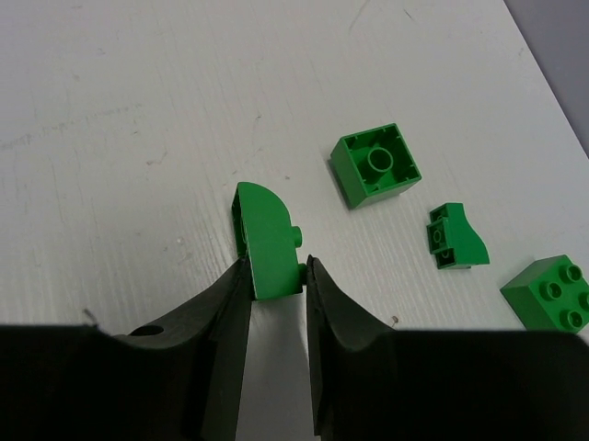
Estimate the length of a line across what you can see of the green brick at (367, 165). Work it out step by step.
Actual size ≈ 3.7 cm
Edge pixels: (337, 178), (408, 150)
Size in pixels = √((408 − 337)² + (178 − 150)²) = 76 px
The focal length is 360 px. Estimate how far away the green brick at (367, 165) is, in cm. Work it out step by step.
Depth = focal length × actual size / size in pixels = 360 × 3.7 / 76 = 17.5 cm
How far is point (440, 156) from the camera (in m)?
0.21
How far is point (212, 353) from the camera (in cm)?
7.1
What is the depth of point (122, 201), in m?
0.16
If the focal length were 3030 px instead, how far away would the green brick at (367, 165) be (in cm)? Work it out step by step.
Depth = focal length × actual size / size in pixels = 3030 × 3.7 / 76 = 147.5 cm
